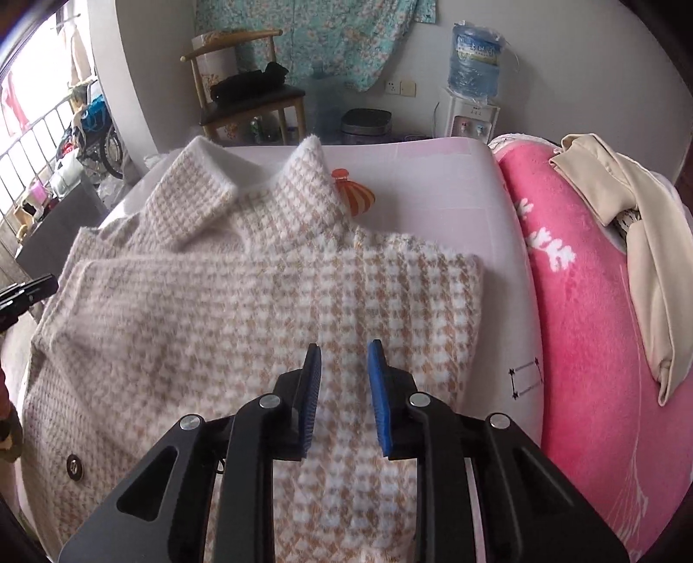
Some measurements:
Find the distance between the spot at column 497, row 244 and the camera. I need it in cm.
19.1 cm.

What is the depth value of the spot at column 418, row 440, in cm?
6.6 cm.

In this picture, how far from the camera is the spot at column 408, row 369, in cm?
13.1 cm.

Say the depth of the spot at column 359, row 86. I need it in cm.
121.9 cm.

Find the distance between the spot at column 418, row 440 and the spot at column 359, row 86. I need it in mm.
1687 mm.

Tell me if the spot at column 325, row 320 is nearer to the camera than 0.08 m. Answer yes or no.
No.

